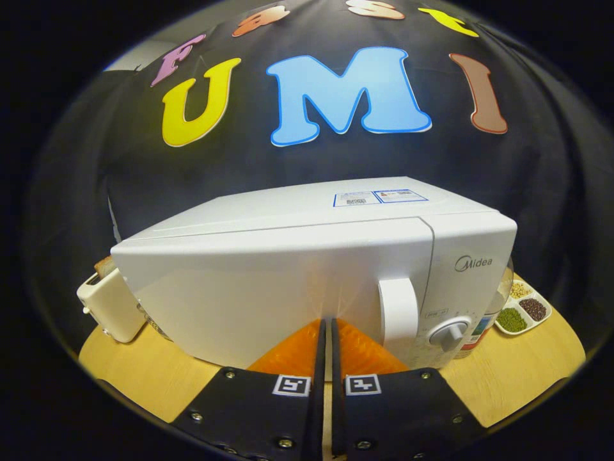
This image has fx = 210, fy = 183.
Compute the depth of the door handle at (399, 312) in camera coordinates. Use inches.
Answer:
3.7 inches.
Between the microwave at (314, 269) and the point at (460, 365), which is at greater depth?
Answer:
The point at (460, 365).
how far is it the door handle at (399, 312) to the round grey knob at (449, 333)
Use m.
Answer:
0.078 meters.
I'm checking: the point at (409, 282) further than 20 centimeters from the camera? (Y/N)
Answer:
N.
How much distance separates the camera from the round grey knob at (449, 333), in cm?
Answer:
11.6 centimeters.
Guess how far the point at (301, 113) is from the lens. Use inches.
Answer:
15.4 inches.
